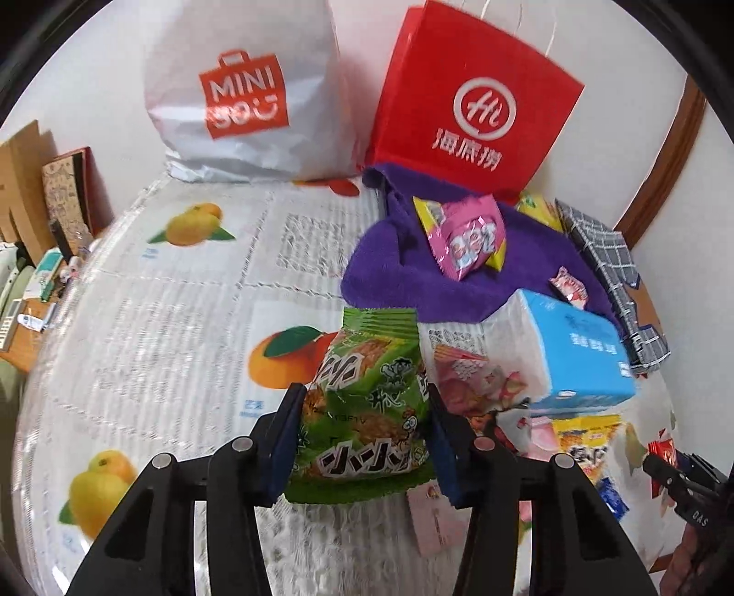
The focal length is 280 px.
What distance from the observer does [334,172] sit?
31.9 cm

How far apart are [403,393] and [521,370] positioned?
0.415 feet

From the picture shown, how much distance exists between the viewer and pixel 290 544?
107 mm

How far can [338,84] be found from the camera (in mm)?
218

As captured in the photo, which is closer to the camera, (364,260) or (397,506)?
(397,506)

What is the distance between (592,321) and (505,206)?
0.228 metres

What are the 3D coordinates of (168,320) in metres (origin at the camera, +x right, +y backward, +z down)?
(-0.136, -0.165, 0.001)

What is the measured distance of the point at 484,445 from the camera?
7.1cm

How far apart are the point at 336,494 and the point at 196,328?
14.2cm

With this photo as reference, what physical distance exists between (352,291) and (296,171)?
0.186 meters

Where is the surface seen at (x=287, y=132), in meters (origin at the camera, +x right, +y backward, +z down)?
(-0.077, -0.239, -0.193)

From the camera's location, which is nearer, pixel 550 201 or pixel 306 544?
pixel 306 544

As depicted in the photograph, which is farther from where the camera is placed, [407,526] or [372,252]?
[372,252]

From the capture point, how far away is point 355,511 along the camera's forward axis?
5.02 inches

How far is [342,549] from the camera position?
4.38 inches

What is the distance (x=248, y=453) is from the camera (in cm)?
6.8

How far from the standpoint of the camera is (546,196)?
463mm
